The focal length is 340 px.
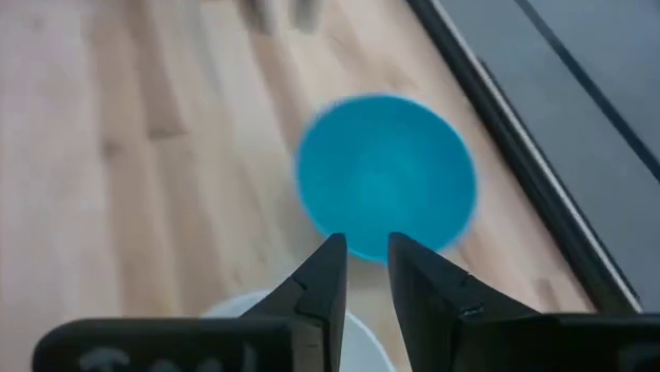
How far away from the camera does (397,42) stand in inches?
17.16

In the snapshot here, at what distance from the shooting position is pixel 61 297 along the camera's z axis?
0.916 ft

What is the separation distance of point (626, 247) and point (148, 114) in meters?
1.69

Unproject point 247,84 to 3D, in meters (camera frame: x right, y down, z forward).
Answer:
(-0.092, -0.114, 0.385)

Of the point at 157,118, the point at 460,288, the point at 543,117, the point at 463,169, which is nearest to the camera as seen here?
the point at 460,288

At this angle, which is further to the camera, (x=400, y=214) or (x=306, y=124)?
(x=306, y=124)

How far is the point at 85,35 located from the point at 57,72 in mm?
57

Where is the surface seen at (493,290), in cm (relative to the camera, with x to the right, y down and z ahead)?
(3.3, 2.1, 6.8)

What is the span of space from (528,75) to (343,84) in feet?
5.35

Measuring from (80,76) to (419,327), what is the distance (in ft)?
1.42

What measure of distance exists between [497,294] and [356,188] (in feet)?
0.87

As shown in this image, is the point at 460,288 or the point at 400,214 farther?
the point at 400,214

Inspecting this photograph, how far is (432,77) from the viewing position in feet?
1.37

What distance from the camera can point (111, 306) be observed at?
28.1 cm

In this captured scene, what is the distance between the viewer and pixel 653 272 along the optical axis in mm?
1277

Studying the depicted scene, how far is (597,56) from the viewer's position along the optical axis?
1.75m

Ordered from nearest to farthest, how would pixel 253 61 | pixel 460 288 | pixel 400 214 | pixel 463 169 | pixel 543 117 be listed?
pixel 460 288 < pixel 463 169 < pixel 400 214 < pixel 253 61 < pixel 543 117

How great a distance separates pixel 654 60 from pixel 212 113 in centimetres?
240.3

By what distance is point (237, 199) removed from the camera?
32.9 centimetres

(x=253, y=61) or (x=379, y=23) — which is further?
(x=379, y=23)

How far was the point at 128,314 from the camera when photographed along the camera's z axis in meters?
0.28

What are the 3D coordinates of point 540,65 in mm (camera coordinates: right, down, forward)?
(1055, -601, 1683)

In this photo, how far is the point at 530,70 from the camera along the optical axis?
1.67 metres
